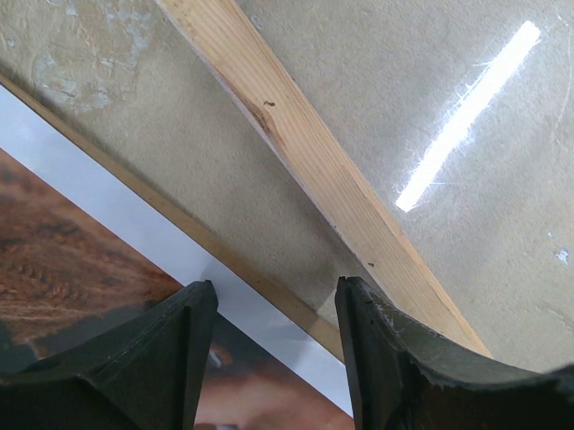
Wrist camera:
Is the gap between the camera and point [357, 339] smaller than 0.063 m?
no
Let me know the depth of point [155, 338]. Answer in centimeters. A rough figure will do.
9 cm from the camera.
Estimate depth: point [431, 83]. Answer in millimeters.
It's 145 mm away.
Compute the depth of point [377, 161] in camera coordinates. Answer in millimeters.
The depth is 149 mm.
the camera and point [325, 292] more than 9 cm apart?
yes
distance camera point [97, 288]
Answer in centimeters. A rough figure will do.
Close to 14 cm.
